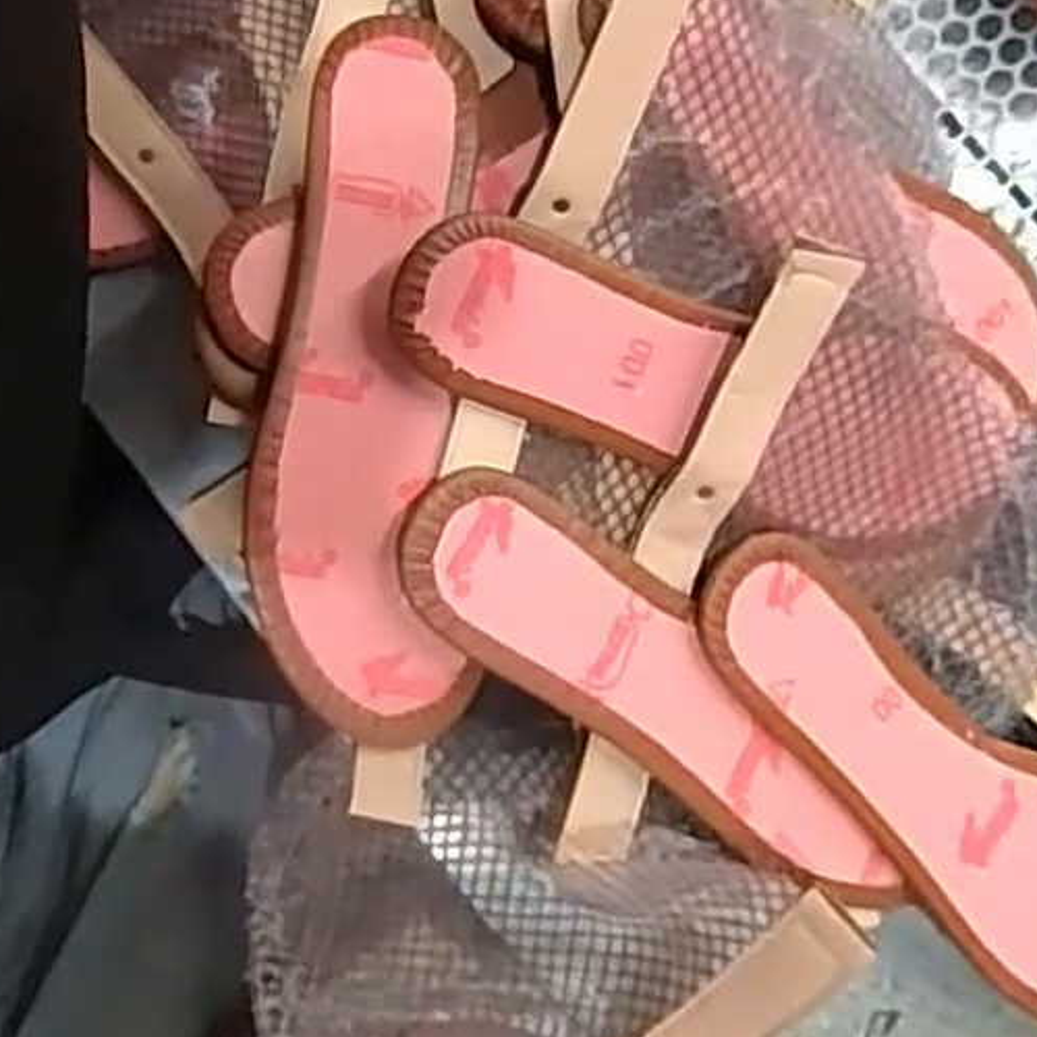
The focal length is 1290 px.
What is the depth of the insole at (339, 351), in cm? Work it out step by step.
Edge pixels: (357, 23), (362, 744)
Actual span ≈ 23.0 cm
Apparent span = √((362 − 357)² + (744 − 23)²) = 721 px
Depth = focal length × actual span / apparent span = 1290 × 23.0 / 721 = 41.2 cm
